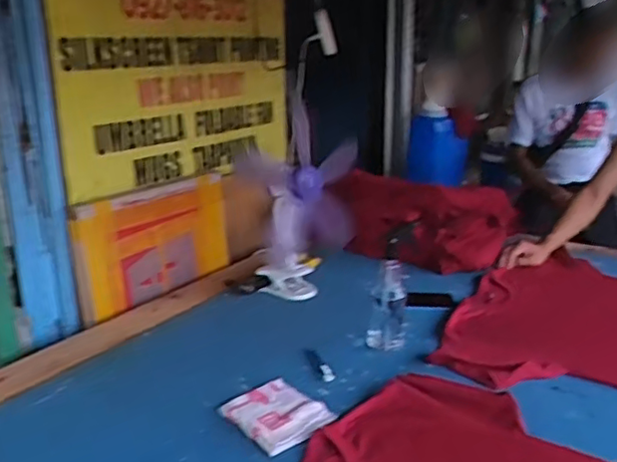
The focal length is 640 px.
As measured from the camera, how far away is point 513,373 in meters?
1.150

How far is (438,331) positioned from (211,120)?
83.9cm

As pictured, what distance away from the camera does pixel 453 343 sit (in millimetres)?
1281

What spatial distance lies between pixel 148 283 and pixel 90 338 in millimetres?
254

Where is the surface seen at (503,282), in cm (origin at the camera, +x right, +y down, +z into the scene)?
(45.9, 12.1, 148.3)

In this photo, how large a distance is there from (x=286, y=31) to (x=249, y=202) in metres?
0.513

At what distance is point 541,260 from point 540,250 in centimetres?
4.6

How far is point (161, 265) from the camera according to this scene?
1.573 m

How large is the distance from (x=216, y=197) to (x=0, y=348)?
2.075 feet

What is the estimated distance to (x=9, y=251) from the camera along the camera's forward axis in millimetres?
1338

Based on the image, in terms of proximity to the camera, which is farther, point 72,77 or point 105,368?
point 72,77

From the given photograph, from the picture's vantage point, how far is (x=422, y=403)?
1.033 metres

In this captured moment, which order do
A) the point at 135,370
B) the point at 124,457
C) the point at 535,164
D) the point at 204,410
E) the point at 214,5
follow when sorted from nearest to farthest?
1. the point at 124,457
2. the point at 204,410
3. the point at 135,370
4. the point at 214,5
5. the point at 535,164

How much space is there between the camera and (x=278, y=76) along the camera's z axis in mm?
1866

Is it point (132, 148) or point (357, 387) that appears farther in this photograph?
point (132, 148)

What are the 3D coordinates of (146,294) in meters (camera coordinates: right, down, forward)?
(-0.388, 0.151, 1.544)

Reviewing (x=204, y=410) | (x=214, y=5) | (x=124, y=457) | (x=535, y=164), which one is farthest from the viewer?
(x=535, y=164)

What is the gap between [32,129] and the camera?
132.1 centimetres

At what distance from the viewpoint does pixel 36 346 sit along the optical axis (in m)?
1.397

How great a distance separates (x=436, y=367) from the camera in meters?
1.163

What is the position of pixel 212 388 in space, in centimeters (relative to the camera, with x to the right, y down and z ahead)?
(-16.6, 27.4, 111.5)

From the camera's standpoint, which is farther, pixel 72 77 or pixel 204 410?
pixel 72 77

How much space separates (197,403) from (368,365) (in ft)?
1.029
